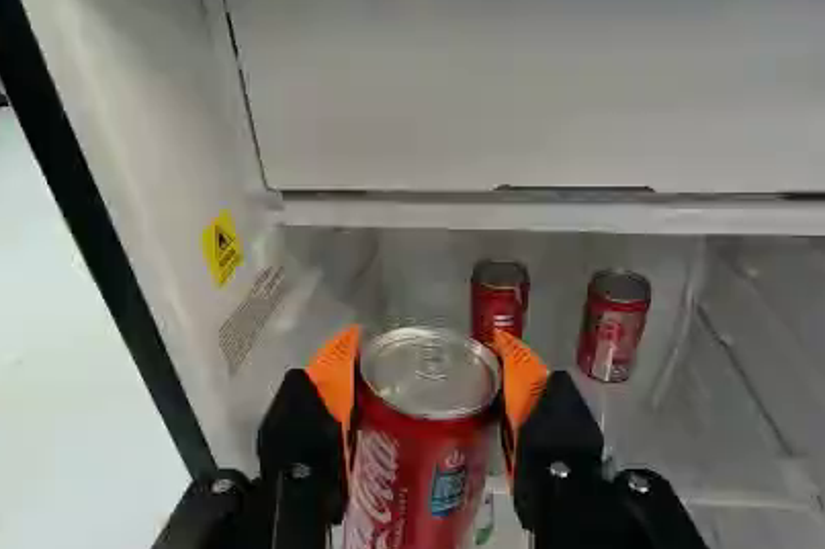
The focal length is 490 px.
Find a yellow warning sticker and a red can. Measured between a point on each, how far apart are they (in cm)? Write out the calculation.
Yellow warning sticker: at (222, 244), depth ≈ 24.9 cm
Red can: at (396, 547), depth ≈ 14.8 cm
Offset in the image plane ≈ 13.7 cm
Depth offset = 24.9 - 14.8 = 10.1 cm
Straight-line distance = √(offset in the image plane² + depth offset²) = √(13.7² + 10.1²) = 17.0 cm
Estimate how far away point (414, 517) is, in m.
0.143
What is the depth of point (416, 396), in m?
0.134
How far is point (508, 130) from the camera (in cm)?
24.3
